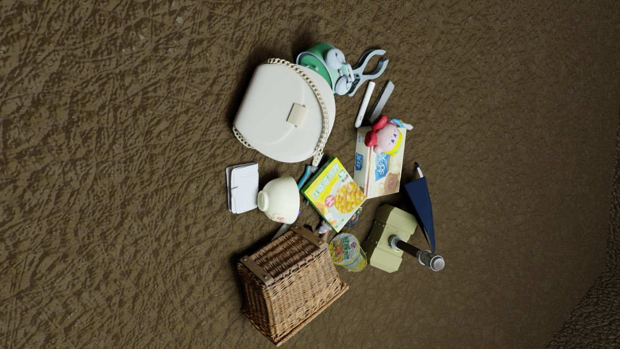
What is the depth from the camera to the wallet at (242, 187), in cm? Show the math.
Edges: (241, 164), (244, 212)
Physical span across the line of sight ≈ 11.5 cm
Apparent span = √((244 - 241)² + (212 - 164)²) = 48 px
Focal length ≈ 440 px
Depth = focal length · physical span / apparent span = 440 · 11.5 / 48 = 105.4 cm
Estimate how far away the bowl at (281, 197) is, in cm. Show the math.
Edges: (283, 176), (283, 223)
Physical span across the line of sight ≈ 11.3 cm
Apparent span = 223 - 176 = 47 px
Depth = focal length · physical span / apparent span = 440 · 11.3 / 47 = 105.8 cm
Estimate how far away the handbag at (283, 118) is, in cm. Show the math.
Edges: (305, 67), (269, 158)
Physical span across the line of sight ≈ 22.0 cm
Apparent span = √((305 - 269)² + (158 - 67)²) = 98 px
Depth = focal length · physical span / apparent span = 440 · 22.0 / 98 = 98.8 cm
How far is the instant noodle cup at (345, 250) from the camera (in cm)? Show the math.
Edges: (349, 233), (349, 270)
Physical span across the line of sight ≈ 11.1 cm
Apparent span = 270 - 233 = 37 px
Depth = focal length · physical span / apparent span = 440 · 11.1 / 37 = 132.0 cm
